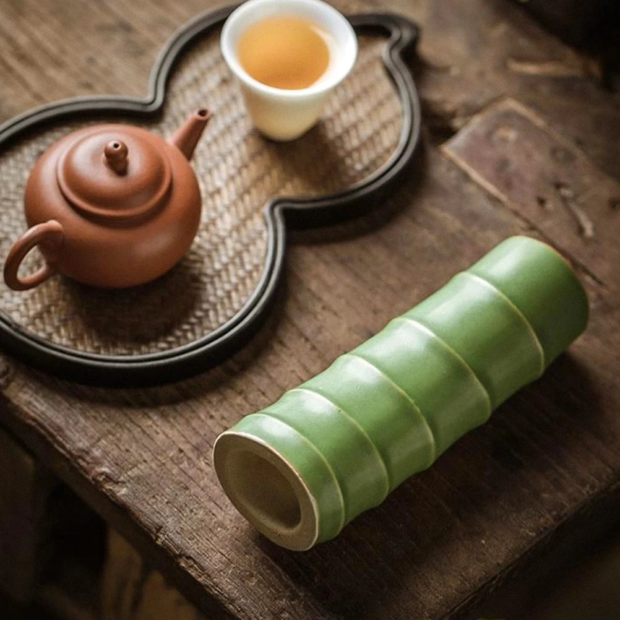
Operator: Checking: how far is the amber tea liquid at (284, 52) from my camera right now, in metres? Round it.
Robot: approx. 0.76 metres
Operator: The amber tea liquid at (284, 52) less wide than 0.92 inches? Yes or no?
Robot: no
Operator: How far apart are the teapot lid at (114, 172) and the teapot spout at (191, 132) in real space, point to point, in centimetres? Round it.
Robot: approx. 5 centimetres
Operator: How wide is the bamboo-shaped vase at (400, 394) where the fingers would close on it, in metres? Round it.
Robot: approx. 0.06 metres
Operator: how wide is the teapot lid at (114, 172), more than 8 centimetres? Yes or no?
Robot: no
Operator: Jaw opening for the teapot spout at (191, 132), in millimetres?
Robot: approx. 10 millimetres
